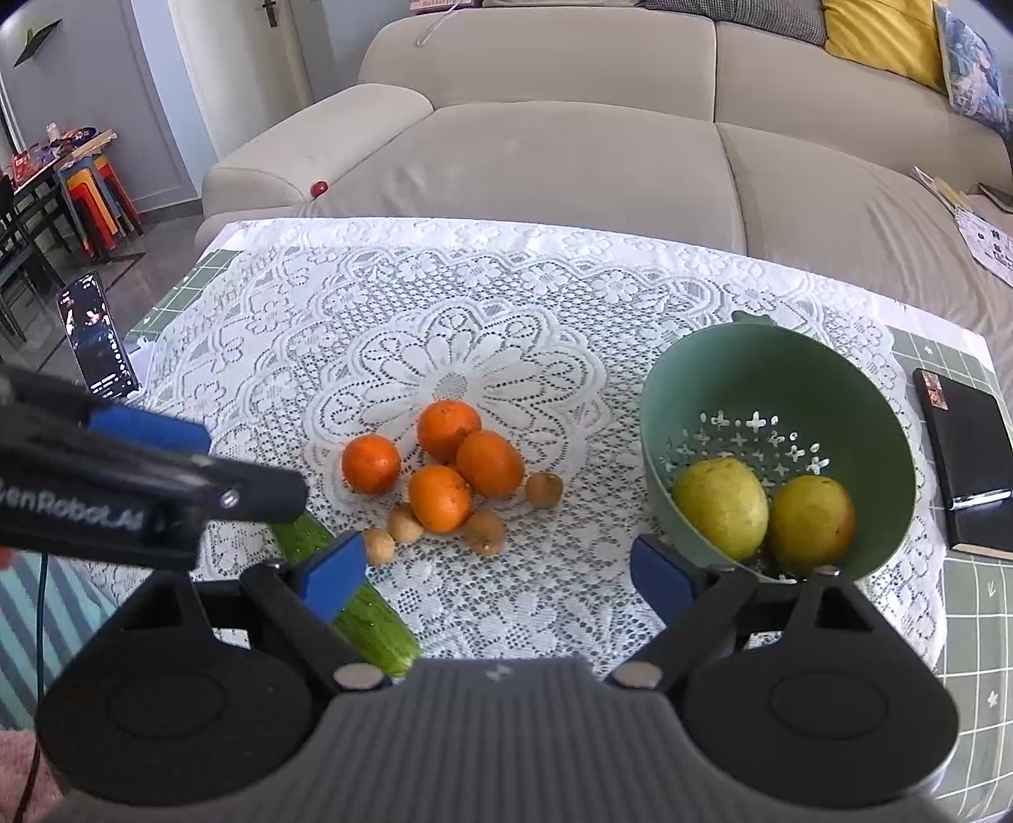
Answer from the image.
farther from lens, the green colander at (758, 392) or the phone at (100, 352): the phone
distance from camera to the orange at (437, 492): 30.1 centimetres
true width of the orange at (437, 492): 3.8 centimetres
